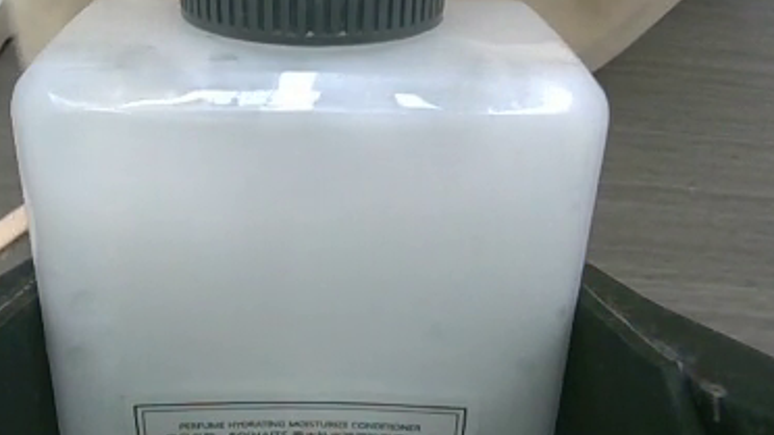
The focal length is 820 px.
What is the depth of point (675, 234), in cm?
29.9
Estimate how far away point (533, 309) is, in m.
0.10
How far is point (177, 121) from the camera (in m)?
0.09
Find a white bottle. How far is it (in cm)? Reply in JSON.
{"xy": [311, 188], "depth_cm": 9.1}
